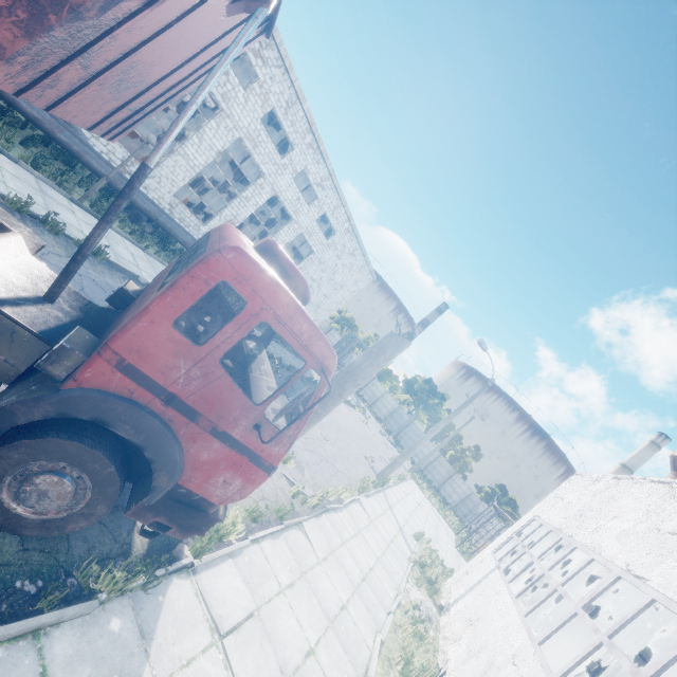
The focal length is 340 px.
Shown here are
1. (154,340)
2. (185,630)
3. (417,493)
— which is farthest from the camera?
(417,493)

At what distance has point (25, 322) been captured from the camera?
3395mm

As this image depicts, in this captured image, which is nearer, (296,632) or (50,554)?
(50,554)

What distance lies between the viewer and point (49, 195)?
9.97 m

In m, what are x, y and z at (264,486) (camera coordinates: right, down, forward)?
(-1.84, 3.70, 8.48)

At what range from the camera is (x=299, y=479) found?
10547 millimetres

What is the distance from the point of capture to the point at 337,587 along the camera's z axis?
793 centimetres

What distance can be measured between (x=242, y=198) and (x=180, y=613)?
881 inches

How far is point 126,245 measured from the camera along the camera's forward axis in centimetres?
1260

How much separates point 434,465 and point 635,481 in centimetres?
3912

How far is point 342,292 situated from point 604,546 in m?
31.5

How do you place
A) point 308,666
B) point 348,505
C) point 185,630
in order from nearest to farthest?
point 185,630 < point 308,666 < point 348,505

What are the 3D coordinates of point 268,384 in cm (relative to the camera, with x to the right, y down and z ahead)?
(-103, 67, 495)

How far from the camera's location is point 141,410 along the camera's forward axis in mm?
3211

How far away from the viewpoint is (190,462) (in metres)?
3.65

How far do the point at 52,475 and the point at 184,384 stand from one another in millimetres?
1555

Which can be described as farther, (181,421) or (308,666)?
(308,666)

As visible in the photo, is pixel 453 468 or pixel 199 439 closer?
pixel 199 439

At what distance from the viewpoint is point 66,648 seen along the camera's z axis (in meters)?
3.20

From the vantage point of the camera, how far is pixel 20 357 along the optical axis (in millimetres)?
3256

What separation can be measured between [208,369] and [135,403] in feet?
2.38

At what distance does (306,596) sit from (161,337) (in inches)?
251

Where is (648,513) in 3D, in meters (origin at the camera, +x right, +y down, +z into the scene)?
(7.51, 4.23, 8.19)
